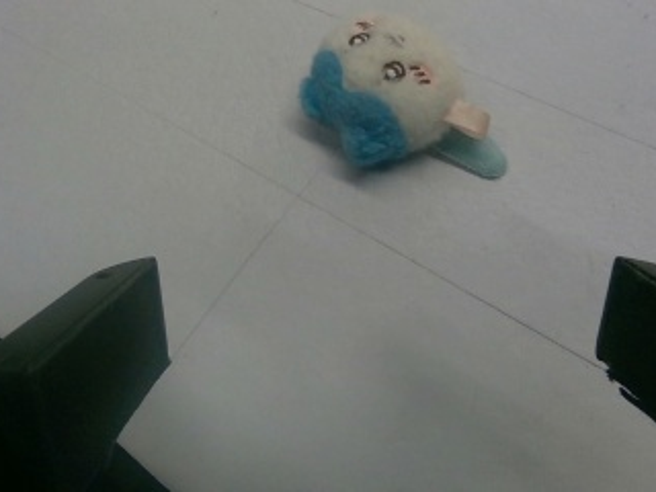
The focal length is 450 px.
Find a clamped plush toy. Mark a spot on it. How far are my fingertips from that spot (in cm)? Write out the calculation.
Where the fingertips would meet: pixel (374, 271), depth ≈ 11.2 cm
Clamped plush toy: pixel (380, 87), depth ≈ 16.1 cm
Forward = object depth - fingertip depth = 16.1 - 11.2 = 4.9 cm
Right of the fingertips ≈ 0.6 cm
Down from the fingertips ≈ -6.4 cm
Straight-line distance = sqrt(forward^2 + right^2 + down^2) = sqrt(4.9^2 + 0.6^2 + (-6.4)^2) = 8.1 cm
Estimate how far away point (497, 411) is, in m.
0.144
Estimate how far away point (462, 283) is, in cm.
16.2
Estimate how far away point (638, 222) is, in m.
0.166
